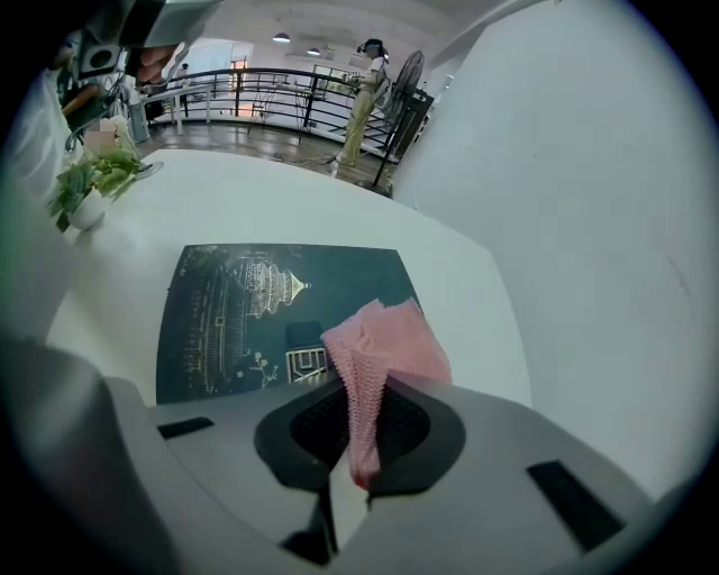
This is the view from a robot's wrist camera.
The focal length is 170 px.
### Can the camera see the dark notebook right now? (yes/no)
yes

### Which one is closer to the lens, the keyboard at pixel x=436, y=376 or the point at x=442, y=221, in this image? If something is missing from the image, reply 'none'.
none

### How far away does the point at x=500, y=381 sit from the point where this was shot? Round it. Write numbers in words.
sixteen centimetres

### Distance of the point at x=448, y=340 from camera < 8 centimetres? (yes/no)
no

